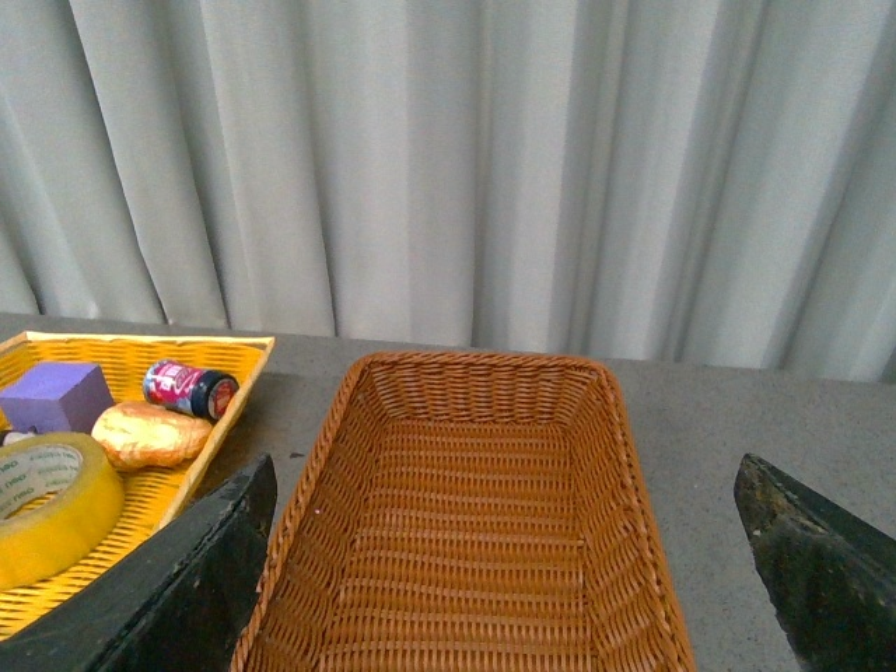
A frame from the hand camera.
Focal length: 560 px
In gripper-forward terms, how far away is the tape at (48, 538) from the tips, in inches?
Around 7.4 inches to go.
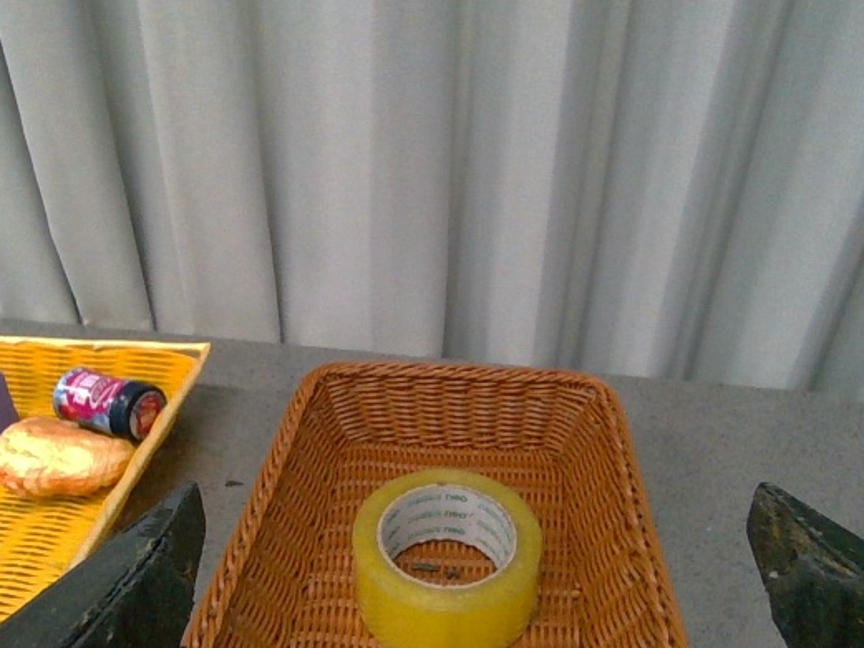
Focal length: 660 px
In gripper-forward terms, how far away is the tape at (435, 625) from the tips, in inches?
Around 6.0 inches to go.
